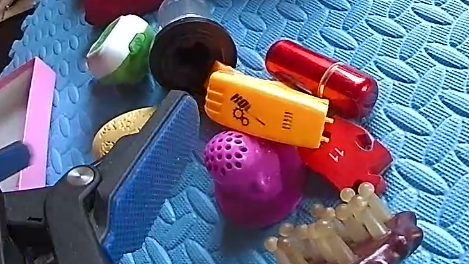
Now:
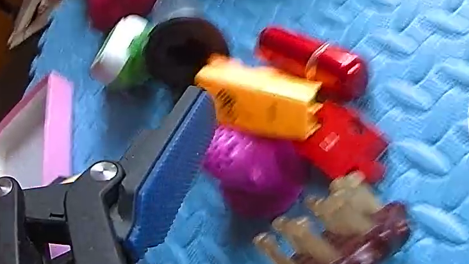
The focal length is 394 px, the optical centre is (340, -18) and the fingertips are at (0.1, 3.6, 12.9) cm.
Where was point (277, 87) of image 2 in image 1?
[293, 97]
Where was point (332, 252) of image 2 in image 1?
[349, 254]
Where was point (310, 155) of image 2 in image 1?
[315, 165]
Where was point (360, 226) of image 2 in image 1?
[375, 231]
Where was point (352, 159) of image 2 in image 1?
[358, 172]
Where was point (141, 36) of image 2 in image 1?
[145, 34]
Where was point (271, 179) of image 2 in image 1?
[278, 186]
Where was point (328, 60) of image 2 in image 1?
[340, 78]
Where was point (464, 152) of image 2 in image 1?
[462, 174]
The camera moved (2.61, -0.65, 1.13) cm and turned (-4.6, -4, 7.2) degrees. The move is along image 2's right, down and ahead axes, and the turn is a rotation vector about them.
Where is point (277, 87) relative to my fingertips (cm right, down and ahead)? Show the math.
Match in image 1: (293, 97)
Lens distortion: small
Without the rotation = (293, 97) rotated by (4.6, 4, -7.2) degrees = (334, 66)
Disparity in x = 334 - 277 = 57 px
Pixels from centre = 334 - 340 = -6 px
Depth = (focal length * move right - pixels from centre * move ahead) / disparity = (394 * 2.61 - (-6) * 1.13) / 57 = (1028.34 - (-6.78)) / 57 = 1035.12 / 57 = 18.2 cm
Right of the camera ≈ -3.0 cm
Down from the camera ≈ 5.0 cm
Offset = (right, down, depth) - fingertips = (-3.0, 5.0, 18.2) - (0.1, 3.6, 12.9) = (-3.1, 1.4, 5.3) cm
Between the fingers? no
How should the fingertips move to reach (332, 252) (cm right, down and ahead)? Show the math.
Match in image 1: (349, 254)
Lens distortion: too large to triangulate
Estimated depth ≈ 11.3 cm
Right of the camera ≈ -0.3 cm
Down from the camera ≈ 9.4 cm
Offset = (right, down, depth) - fingertips = (-0.3, 9.4, 11.3) - (0.1, 3.6, 12.9) = (-0.4, 5.8, -1.6) cm
Between the fingers? no
